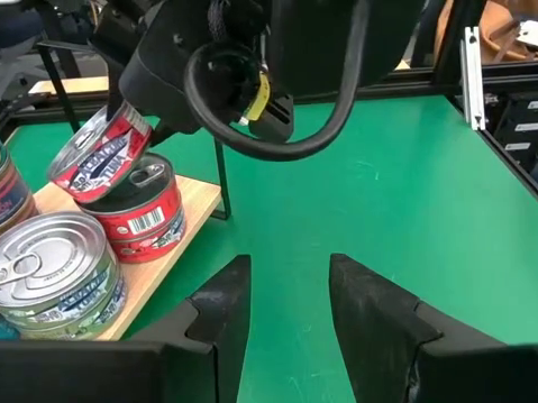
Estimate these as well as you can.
Input: how far forward along the approach axis is the held red tin @ (102, 159) relative to the finger tips
Output: 15.6 centimeters
Input: Tell me how much farther the gripper must advance to line up with the black-lidded base tin @ (137, 207).
Output: 16.9 centimeters
Input: Which way is the held red tin @ (102, 159), left or right of the gripper jaws?
Output: left
Input: How far do I need to slide sideways to line up with the black-lidded base tin @ (137, 207)?
Output: 10.6 centimeters left
